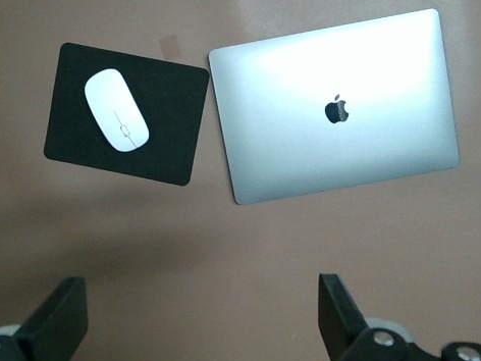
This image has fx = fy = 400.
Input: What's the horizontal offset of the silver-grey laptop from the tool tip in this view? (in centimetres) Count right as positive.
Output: 13.8
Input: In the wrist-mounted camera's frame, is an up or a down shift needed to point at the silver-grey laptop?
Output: up
